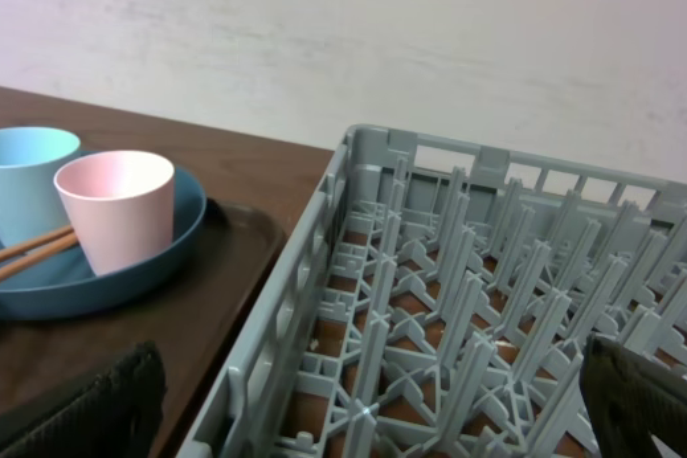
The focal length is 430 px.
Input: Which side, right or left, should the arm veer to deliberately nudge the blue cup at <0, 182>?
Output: Left.
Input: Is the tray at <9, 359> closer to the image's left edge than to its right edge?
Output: Yes.
